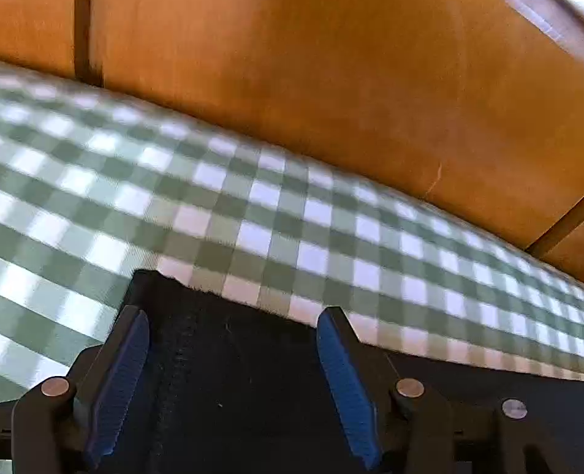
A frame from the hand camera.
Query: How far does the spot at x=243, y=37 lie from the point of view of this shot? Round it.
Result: 18 centimetres.
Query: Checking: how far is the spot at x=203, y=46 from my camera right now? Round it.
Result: It's roughly 19 centimetres from the lens.
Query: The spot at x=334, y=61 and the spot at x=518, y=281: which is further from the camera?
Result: The spot at x=518, y=281 is further.
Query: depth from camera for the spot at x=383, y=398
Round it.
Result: That's 8 centimetres.
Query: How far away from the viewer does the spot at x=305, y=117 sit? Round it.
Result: I'd say 23 centimetres.
